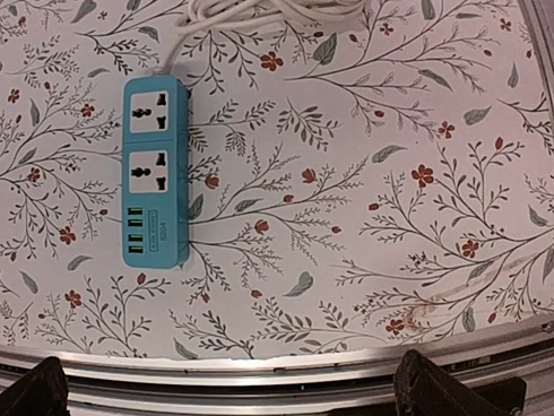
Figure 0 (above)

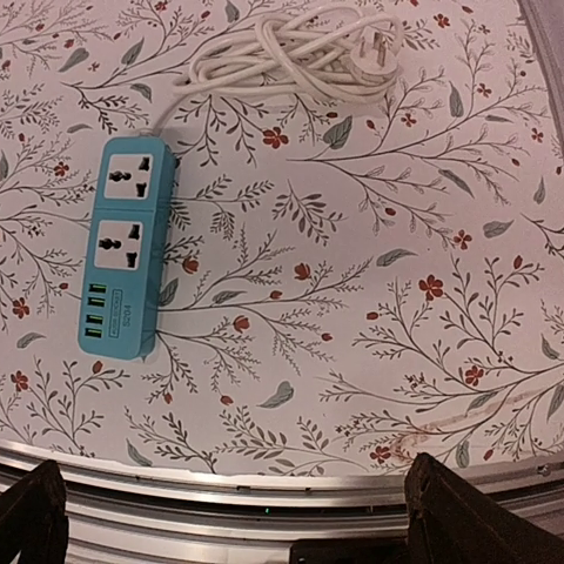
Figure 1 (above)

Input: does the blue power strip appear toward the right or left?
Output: left
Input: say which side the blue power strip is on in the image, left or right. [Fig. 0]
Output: left
